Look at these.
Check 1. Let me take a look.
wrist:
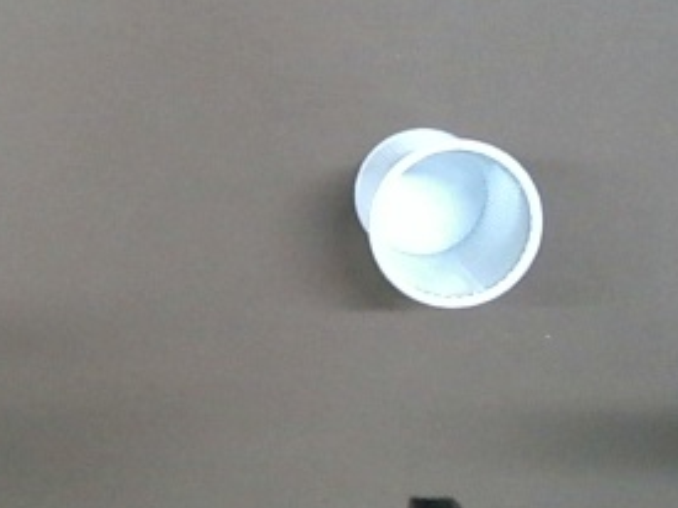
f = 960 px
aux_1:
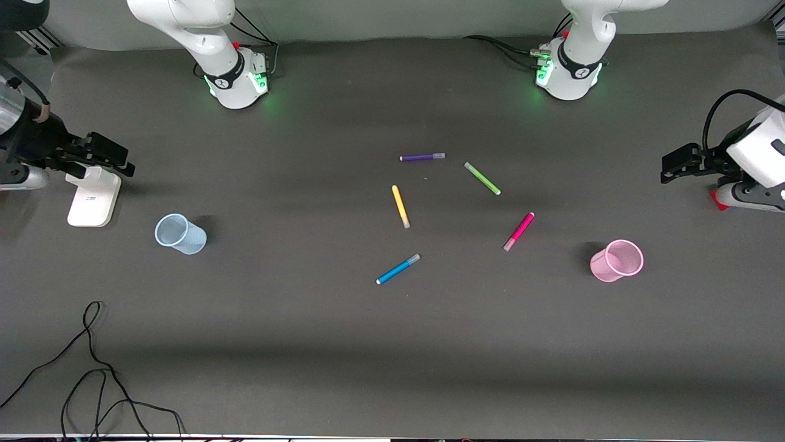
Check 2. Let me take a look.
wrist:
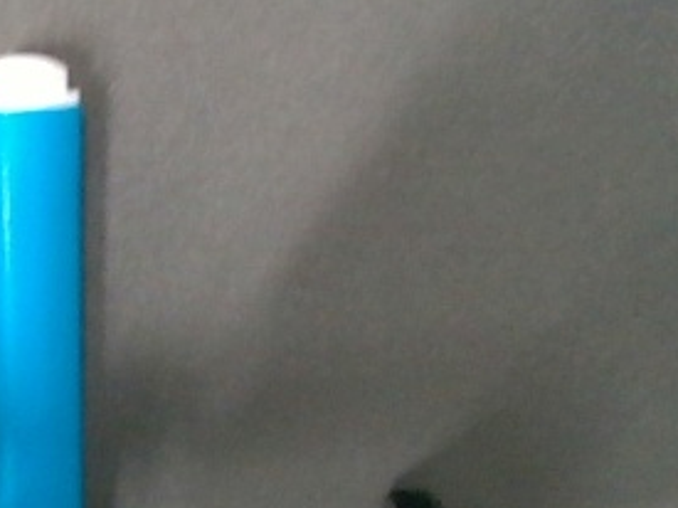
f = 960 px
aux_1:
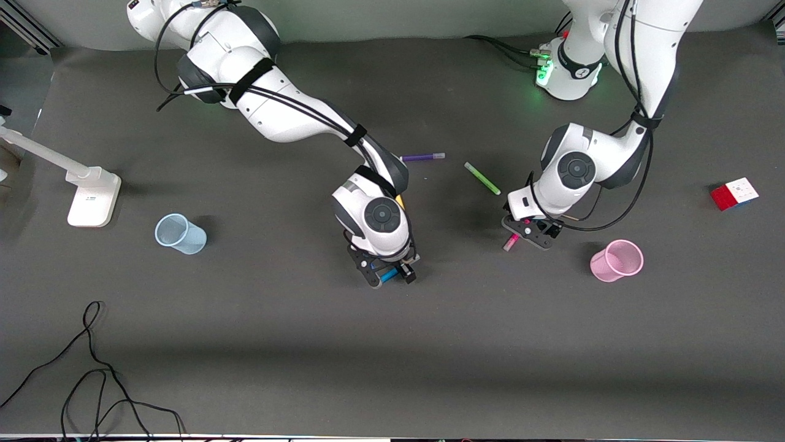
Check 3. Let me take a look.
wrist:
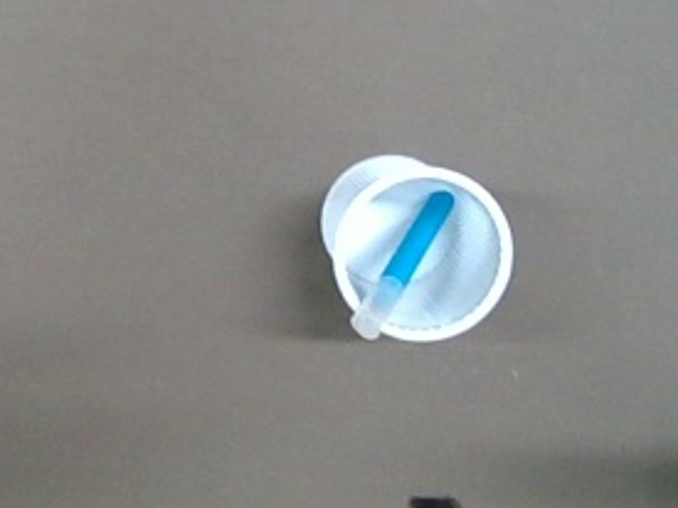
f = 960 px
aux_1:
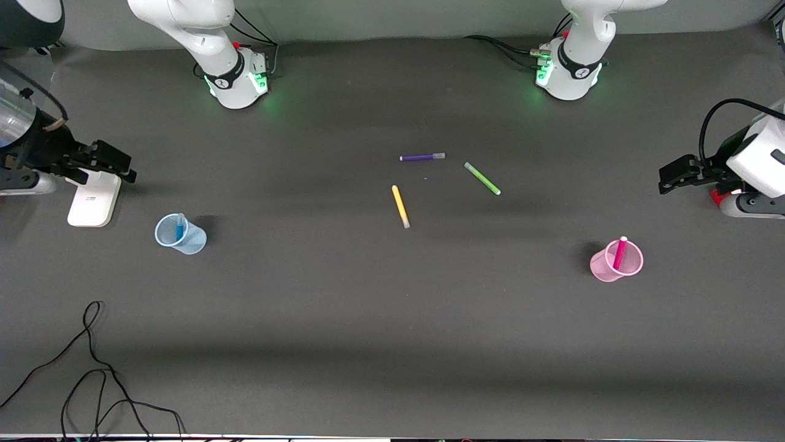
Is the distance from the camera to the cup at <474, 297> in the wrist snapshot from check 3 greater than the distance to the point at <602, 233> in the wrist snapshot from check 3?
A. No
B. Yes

A.

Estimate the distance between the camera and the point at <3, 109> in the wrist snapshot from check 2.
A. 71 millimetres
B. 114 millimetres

B.

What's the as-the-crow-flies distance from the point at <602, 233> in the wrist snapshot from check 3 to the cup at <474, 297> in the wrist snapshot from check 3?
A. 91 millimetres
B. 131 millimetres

B.

